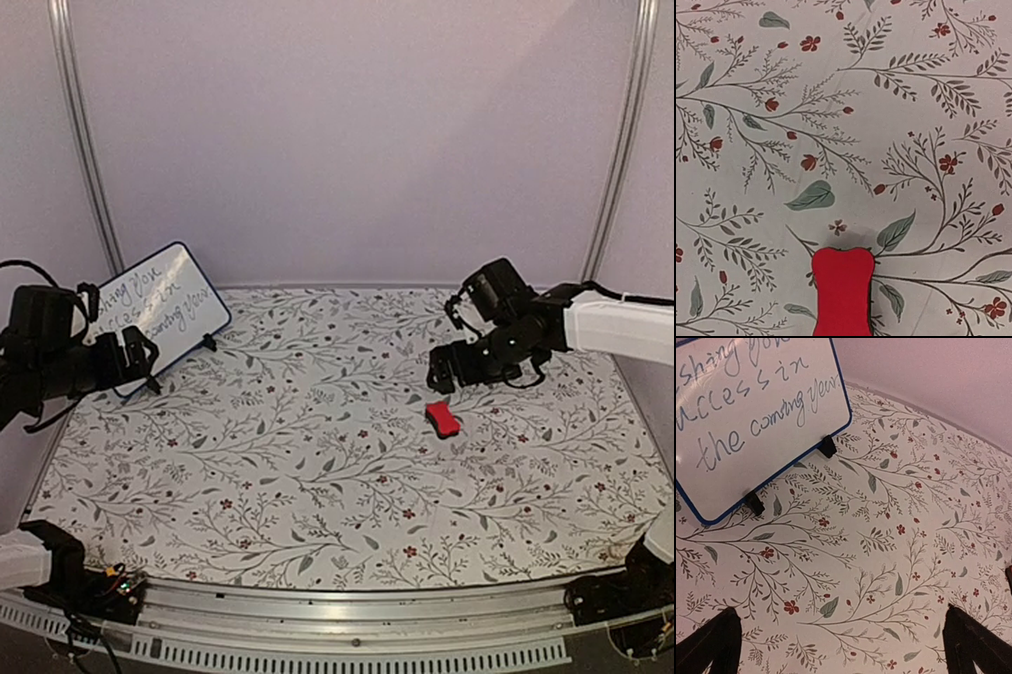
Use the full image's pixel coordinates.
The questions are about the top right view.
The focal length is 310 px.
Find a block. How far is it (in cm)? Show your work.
Pixel: (843, 301)
Edge pixels: (817, 301), (871, 302)
Apparent size = √((871 - 817)² + (302 - 301)²) = 54 px
Real size ≈ 3.3 cm
Distance = focal length × real size / apparent size = 310 × 3.3 / 54 = 18.9 cm
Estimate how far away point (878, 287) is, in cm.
19.8
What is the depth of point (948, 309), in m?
0.19
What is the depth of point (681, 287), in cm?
22.0
